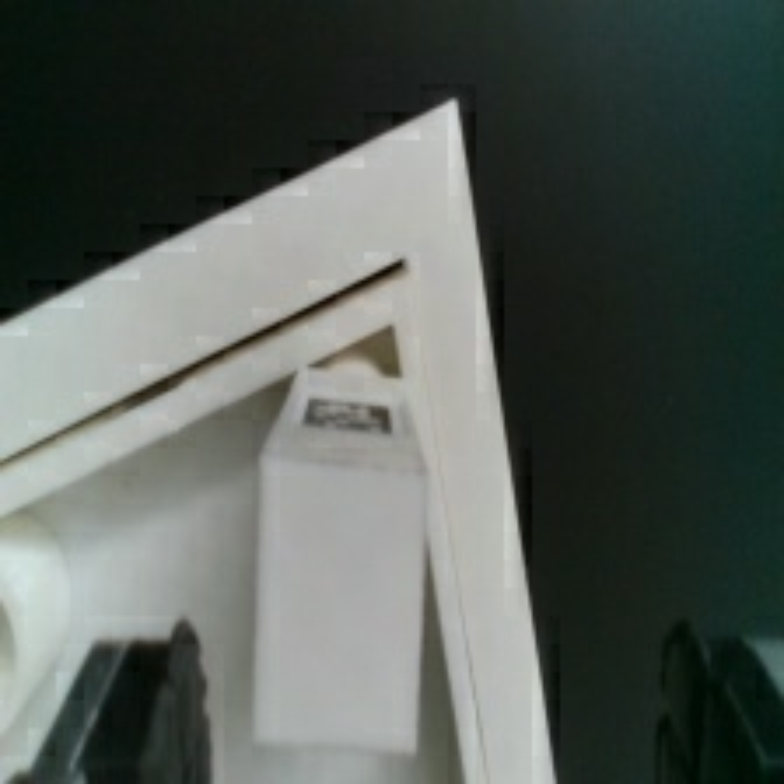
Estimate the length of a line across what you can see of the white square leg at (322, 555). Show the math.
Real size ≈ 2.9 cm
Opposite edges: (260, 554), (425, 559)
Apparent size = sqrt((425 - 260)^2 + (559 - 554)^2) = 165 px
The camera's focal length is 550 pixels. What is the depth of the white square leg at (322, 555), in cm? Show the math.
Depth = focal length * real size / apparent size = 550 * 2.9 / 165 = 9.7 cm
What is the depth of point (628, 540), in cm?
19.9
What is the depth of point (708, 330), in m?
0.194
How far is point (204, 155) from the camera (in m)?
0.179
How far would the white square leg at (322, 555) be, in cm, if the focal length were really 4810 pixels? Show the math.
Depth = focal length * real size / apparent size = 4810 * 2.9 / 165 = 84.5 cm
